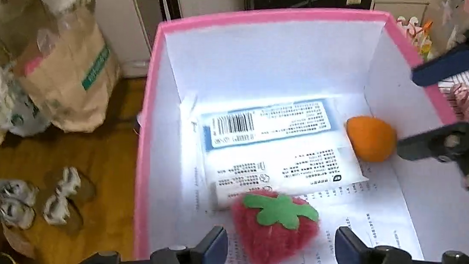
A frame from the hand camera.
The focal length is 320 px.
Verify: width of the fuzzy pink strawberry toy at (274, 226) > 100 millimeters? no
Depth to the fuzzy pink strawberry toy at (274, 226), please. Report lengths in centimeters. about 22.8 centimeters
